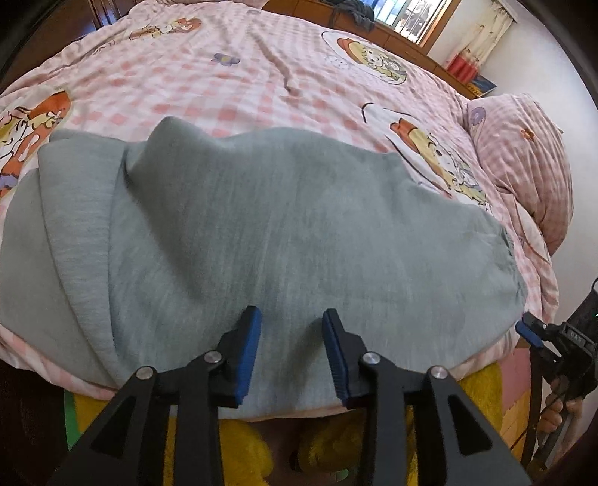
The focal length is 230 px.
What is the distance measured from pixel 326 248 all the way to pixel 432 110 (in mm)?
779

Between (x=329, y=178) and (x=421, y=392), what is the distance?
14.7 centimetres

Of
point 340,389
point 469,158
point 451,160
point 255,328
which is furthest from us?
point 469,158

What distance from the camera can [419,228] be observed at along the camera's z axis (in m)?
0.19

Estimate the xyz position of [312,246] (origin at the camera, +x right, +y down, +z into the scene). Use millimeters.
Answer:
(14, -6, 142)

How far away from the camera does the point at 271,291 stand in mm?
124

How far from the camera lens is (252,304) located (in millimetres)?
118

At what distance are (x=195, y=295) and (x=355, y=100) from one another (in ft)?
1.34

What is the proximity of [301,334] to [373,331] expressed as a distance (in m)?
0.05

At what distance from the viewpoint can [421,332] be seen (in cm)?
14.6

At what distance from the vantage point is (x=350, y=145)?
0.602 ft

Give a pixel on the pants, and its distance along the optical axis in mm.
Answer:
(261,224), 127 mm

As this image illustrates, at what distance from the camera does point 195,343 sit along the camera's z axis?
4.03 inches

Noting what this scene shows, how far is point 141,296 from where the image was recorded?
0.10m

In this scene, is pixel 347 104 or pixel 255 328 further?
pixel 347 104

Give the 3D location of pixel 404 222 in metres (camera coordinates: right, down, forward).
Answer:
(0.104, -0.030, 0.186)

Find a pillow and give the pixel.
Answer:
(523, 157)

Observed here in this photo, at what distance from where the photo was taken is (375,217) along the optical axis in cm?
17.4

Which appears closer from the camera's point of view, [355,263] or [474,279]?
[355,263]
